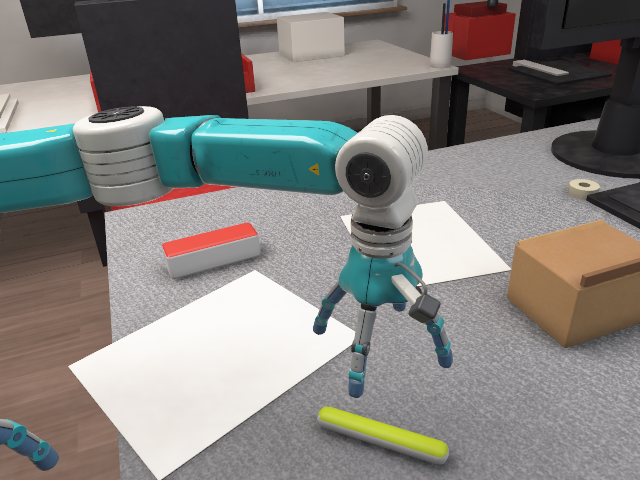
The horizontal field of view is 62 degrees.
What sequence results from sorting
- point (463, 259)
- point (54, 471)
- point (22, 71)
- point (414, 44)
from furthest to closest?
point (414, 44), point (22, 71), point (54, 471), point (463, 259)

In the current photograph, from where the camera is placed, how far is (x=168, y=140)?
54.2cm

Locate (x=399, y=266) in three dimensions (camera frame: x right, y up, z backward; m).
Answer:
(0.076, -0.025, -0.511)

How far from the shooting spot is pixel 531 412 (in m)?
0.707

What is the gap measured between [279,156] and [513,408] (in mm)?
473

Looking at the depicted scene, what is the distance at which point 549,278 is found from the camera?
0.804 m

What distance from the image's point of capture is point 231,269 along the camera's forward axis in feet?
3.403

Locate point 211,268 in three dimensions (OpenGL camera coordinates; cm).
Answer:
(-20.9, -5.5, -103.5)

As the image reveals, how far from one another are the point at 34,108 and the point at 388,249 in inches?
80.54

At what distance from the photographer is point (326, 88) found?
2182 millimetres

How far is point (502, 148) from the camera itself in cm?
151.4

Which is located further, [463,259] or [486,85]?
[486,85]

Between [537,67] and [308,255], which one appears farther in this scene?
[537,67]

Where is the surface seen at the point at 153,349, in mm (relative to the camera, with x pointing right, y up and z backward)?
(-261, -172, -843)

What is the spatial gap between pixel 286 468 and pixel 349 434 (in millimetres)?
88

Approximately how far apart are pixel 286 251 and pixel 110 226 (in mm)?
428

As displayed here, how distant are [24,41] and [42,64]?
0.142 meters

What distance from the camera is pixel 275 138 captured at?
49.6cm

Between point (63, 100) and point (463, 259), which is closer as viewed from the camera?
point (463, 259)

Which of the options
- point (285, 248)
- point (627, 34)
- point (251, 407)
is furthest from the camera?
point (627, 34)

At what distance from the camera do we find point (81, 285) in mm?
2339

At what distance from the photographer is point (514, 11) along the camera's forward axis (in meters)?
3.714

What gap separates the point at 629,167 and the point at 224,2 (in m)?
1.191
